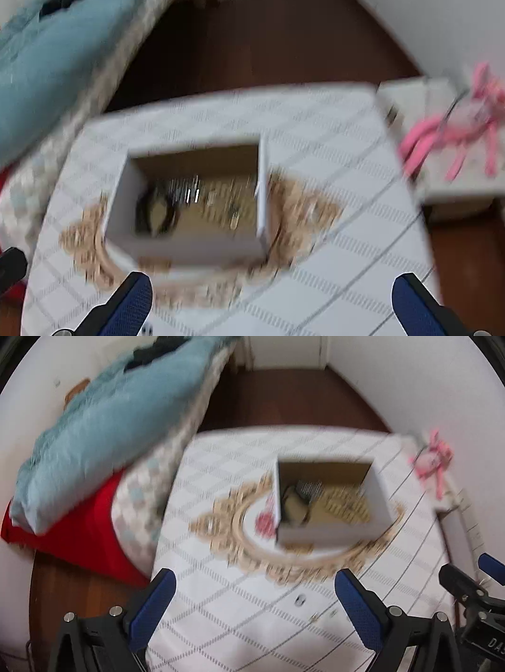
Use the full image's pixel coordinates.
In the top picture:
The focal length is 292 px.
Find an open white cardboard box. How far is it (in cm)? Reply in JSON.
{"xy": [188, 243], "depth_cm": 27.5}
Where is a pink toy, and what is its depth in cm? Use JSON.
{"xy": [457, 130], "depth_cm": 67.0}
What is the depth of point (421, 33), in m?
0.949
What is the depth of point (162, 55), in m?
1.447
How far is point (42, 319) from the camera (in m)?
0.287
